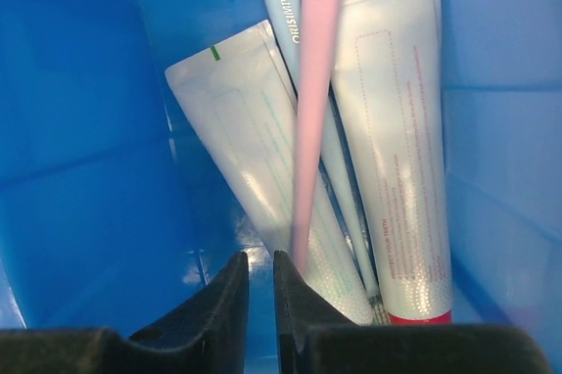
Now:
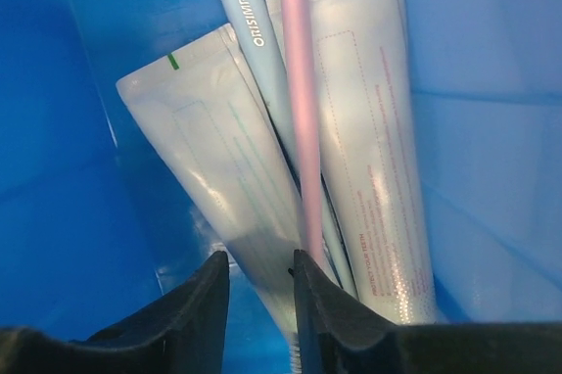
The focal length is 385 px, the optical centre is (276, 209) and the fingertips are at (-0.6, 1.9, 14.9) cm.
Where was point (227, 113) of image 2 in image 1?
[260, 100]
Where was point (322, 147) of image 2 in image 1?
[353, 136]
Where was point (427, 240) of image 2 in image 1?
[446, 229]
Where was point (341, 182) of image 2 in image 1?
[368, 169]
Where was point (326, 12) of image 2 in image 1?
[365, 13]
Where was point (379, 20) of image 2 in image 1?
[415, 20]
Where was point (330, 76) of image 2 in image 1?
[365, 72]
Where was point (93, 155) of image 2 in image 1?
[151, 134]
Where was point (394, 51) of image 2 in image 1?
[426, 50]
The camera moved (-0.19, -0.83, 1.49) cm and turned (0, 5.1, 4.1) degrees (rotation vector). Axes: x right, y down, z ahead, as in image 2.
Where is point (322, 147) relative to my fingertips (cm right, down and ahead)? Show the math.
Same point in image 1: (353, 136)
Lens distortion: small
With the camera's turn undone = (353, 136) rotated by (0, -5.1, -4.1) degrees = (313, 133)
Disparity in y = 133 - 147 = -14 px
Pixels from centre = 133 - 209 = -76 px
Depth = (focal length * move down - pixels from centre * move ahead) / disparity = (385 * (-0.83) - (-76) * 1.49) / (-14) = (-319.55 - (-113.24)) / (-14) = -206.31 / (-14) = 14.7 cm
Right of the camera = (x - centre x) * depth / focal length = (322 - 276) * 14.7 / 385 = 1.8 cm
Down from the camera = (y - centre y) * depth / focal length = (147 - 209) * 14.7 / 385 = -2.4 cm
Offset = (right, down, depth) - fingertips = (1.8, -2.4, 14.7) - (-0.6, 1.9, 14.9) = (2.4, -4.3, -0.2) cm
Between the fingers? no
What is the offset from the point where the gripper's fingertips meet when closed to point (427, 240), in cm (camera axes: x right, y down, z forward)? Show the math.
Same point in image 1: (446, 229)
Lens distortion: small
With the camera's turn undone = (446, 229) rotated by (0, -5.1, -4.1) degrees = (407, 218)
Disparity in y = 218 - 240 = -22 px
Pixels from centre = 218 - 209 = 9 px
Depth = (focal length * move down - pixels from centre * move ahead) / disparity = (385 * (-0.83) - 9 * 1.49) / (-22) = (-319.55 - 13.41) / (-22) = -332.96 / (-22) = 15.1 cm
Right of the camera = (x - centre x) * depth / focal length = (427 - 276) * 15.1 / 385 = 5.9 cm
Down from the camera = (y - centre y) * depth / focal length = (240 - 209) * 15.1 / 385 = 1.2 cm
Offset = (right, down, depth) - fingertips = (5.9, 1.2, 15.1) - (-0.6, 1.9, 14.9) = (6.5, -0.7, 0.2) cm
Between the fingers? no
